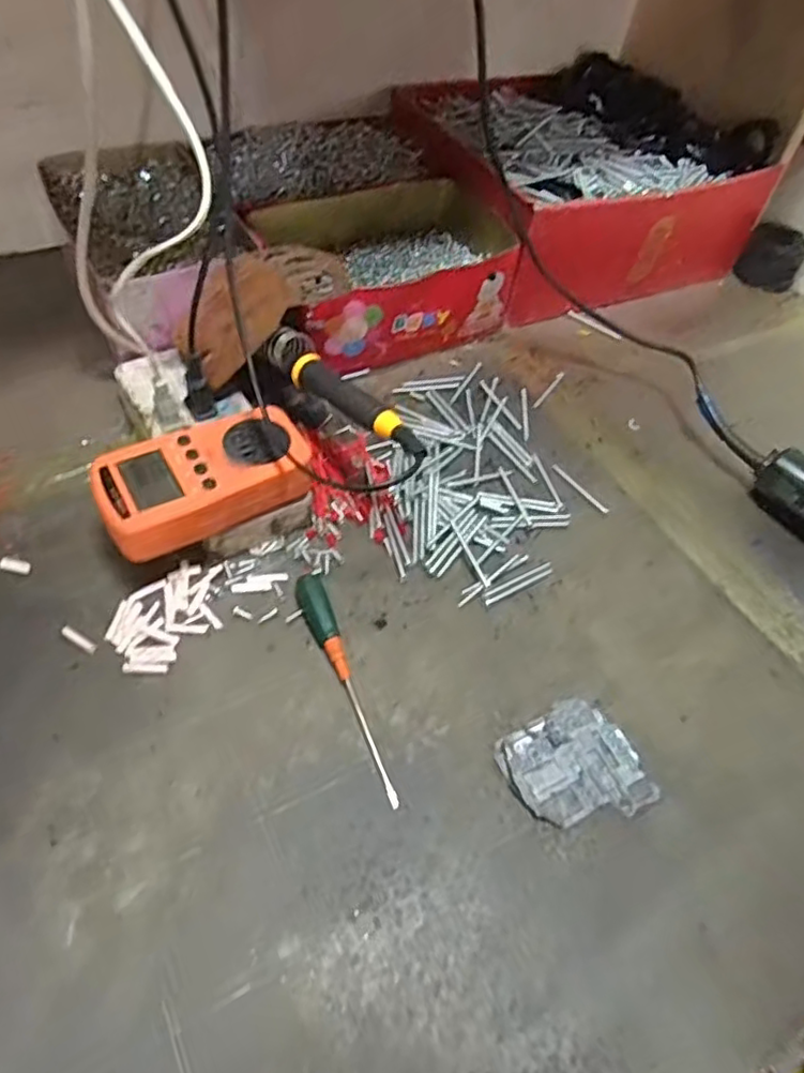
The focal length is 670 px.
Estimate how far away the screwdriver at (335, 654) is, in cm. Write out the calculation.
Edges: (304, 575), (391, 808)
Actual size across the line of sight ~ 14.6 cm
Size in the image = sqrt((391 - 304)**2 + (808 - 575)**2) = 249 px
Distance = focal length * actual size / size in the image = 670 * 14.6 / 249 = 39.3 cm
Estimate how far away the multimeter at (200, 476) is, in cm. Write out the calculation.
Edges: (99, 516), (310, 446)
Actual size across the line of sight ~ 14.0 cm
Size in the image = sqrt((310 - 99)**2 + (516 - 446)**2) = 222 px
Distance = focal length * actual size / size in the image = 670 * 14.0 / 222 = 42.3 cm
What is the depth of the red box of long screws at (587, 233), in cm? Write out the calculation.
Edges: (390, 94), (768, 201)
Actual size across the line of sight ~ 40.7 cm
Size in the image = sqrt((768 - 390)**2 + (201 - 94)**2) = 393 px
Distance = focal length * actual size / size in the image = 670 * 40.7 / 393 = 69.4 cm
